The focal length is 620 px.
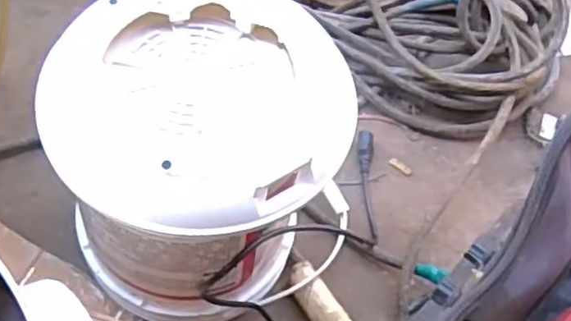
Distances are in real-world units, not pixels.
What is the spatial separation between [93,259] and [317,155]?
1.015 ft

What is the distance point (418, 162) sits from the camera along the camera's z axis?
0.91 meters

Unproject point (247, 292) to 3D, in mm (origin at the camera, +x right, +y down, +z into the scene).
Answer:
(-44, 141, 675)

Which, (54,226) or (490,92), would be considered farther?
(490,92)

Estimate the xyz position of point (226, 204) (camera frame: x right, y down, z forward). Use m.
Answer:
(-0.044, 0.031, 0.451)

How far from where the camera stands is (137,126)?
0.49 metres

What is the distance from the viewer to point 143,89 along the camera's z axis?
516 mm

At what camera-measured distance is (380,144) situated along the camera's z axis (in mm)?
905

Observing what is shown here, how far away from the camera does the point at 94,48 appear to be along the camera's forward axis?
512mm

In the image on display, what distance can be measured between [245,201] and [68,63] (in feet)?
0.64

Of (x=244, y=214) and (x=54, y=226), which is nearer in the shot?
(x=244, y=214)

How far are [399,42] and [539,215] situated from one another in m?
0.52

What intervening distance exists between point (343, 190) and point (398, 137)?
132 millimetres

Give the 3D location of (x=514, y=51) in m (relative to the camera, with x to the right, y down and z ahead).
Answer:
(0.326, -0.159, 0.963)

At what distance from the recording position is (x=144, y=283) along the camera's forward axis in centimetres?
62.3

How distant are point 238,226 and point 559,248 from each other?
22.6cm

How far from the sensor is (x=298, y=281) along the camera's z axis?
73.6 cm

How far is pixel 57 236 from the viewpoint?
0.73 m

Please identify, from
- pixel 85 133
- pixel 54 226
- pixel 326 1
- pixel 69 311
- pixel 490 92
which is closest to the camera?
pixel 69 311

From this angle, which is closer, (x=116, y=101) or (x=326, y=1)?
(x=116, y=101)

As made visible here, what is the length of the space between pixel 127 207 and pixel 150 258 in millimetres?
134

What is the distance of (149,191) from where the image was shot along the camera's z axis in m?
0.44

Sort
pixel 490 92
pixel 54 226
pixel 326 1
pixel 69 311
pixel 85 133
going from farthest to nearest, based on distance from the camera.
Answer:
pixel 326 1, pixel 490 92, pixel 54 226, pixel 85 133, pixel 69 311
